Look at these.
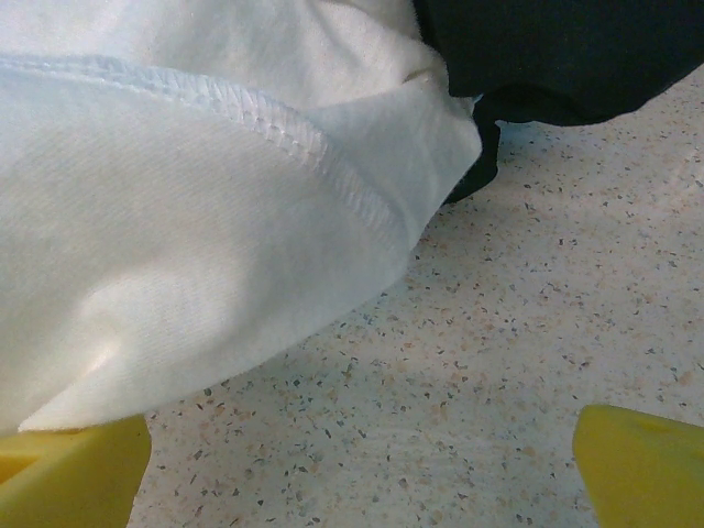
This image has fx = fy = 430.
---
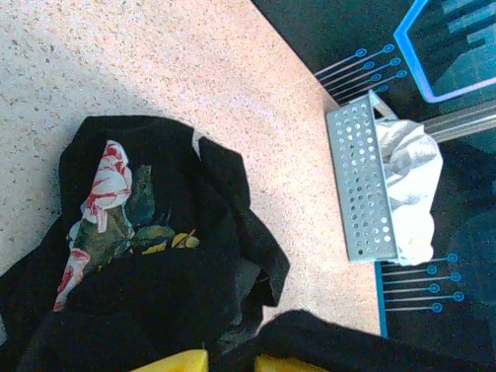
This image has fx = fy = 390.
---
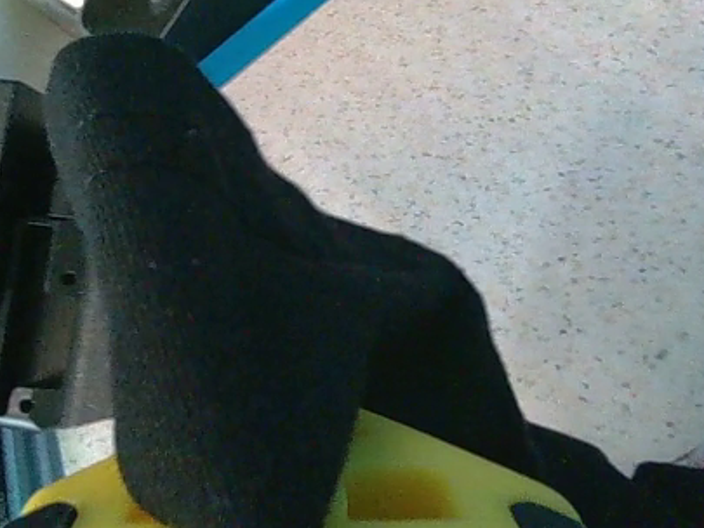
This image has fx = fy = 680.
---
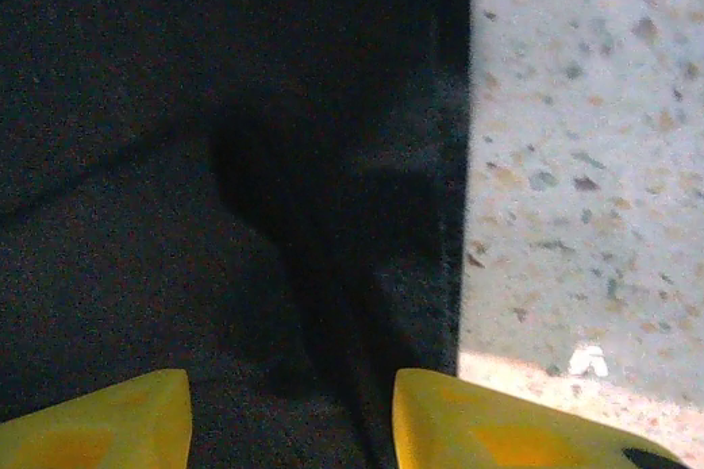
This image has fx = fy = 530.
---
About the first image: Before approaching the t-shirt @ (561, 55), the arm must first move 2 in to the right and 3 in up.
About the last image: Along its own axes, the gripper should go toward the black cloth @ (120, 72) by 1 in to the left and 2 in up.
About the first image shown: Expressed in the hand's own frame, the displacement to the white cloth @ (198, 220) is 1 in to the left, 2 in up and 0 in back.
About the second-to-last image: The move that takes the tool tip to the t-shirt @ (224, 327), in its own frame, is 0 in to the left, 1 in up and 1 in back.
